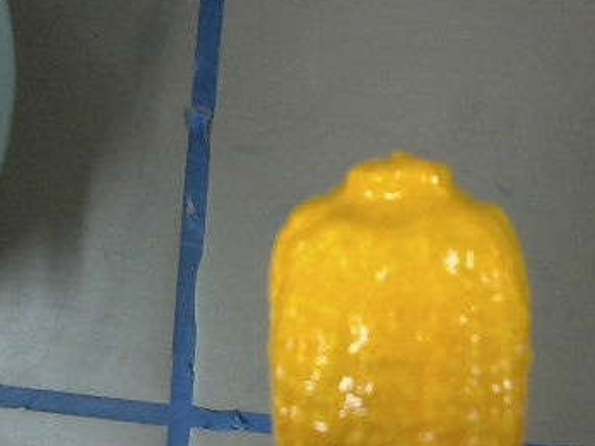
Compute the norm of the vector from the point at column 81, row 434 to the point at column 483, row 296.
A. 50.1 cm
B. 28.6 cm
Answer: B. 28.6 cm
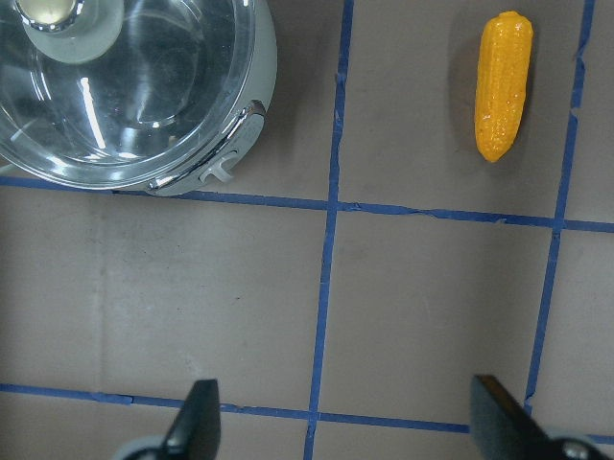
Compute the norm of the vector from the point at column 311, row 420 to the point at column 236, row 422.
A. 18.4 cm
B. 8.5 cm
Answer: B. 8.5 cm
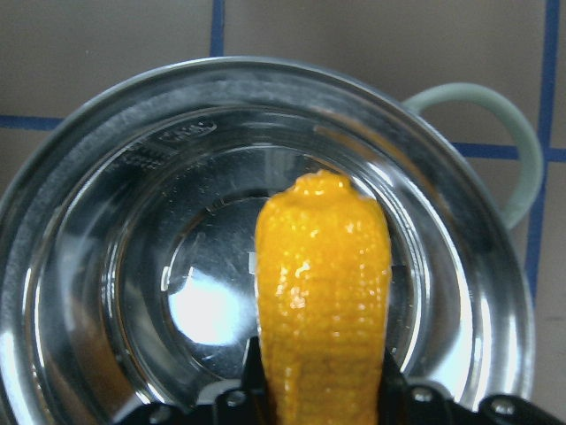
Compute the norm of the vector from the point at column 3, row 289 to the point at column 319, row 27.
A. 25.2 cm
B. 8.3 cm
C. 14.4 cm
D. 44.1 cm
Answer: A. 25.2 cm
